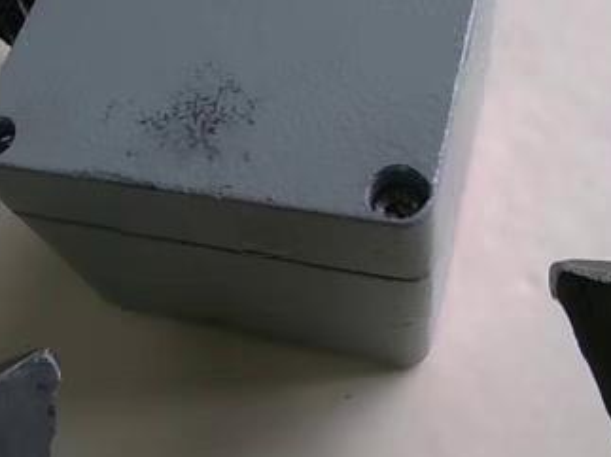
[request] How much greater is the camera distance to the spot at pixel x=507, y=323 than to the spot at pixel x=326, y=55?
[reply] around 4.4 cm
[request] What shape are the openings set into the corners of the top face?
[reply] Round
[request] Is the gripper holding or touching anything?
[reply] No, nothing
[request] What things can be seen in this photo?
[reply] A grey box with a closed lid on a pale surface, parts of the gripper's fingers at the left and right edges, and something dark in the top left corner.
